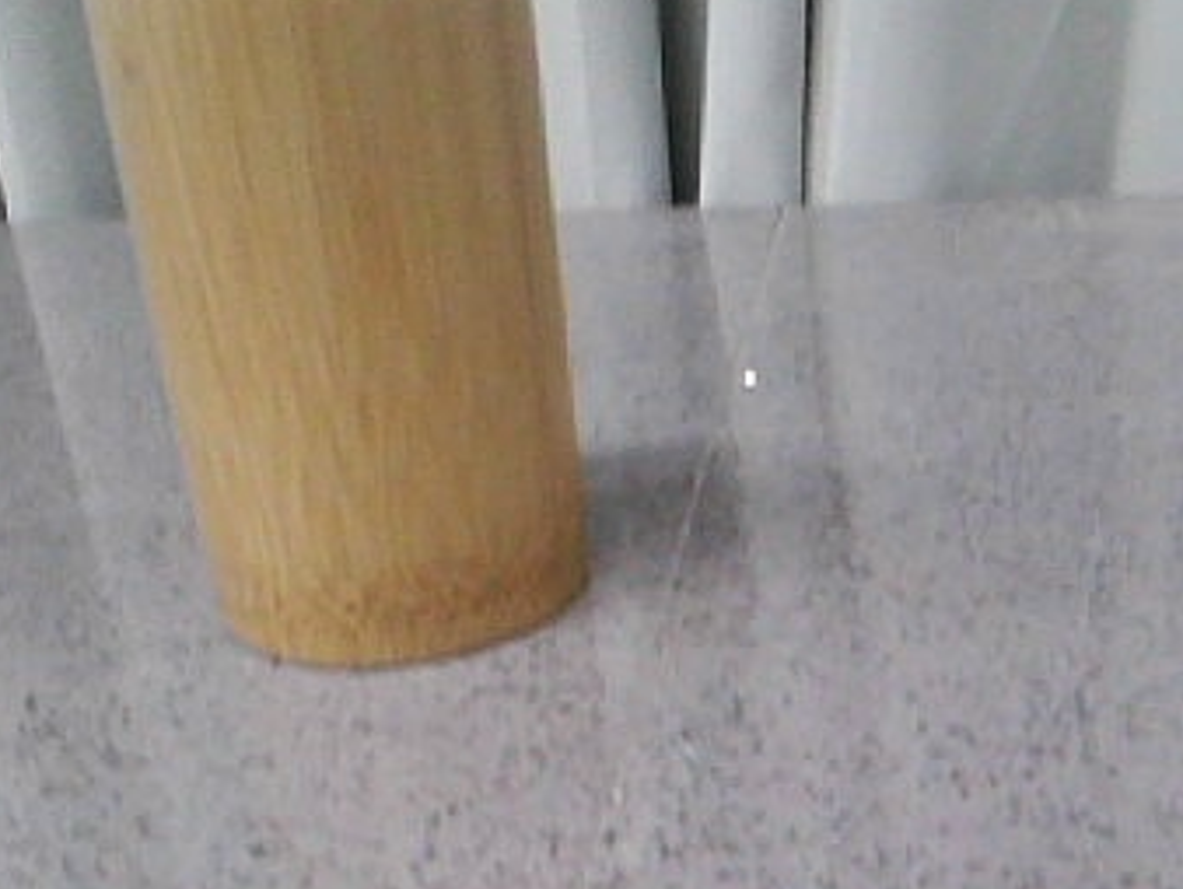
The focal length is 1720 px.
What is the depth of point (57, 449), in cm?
46.4
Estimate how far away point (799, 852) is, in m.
0.279
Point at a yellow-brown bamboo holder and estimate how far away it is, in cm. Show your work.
Pixel: (323, 103)
Edge pixels: (155, 316), (559, 271)
Size in the image = √((559 − 155)² + (316 − 271)²) = 406 px
Real size ≈ 7.5 cm
Distance from the camera = focal length × real size ÷ size in the image = 1720 × 7.5 ÷ 406 = 31.8 cm
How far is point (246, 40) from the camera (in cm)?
28.7
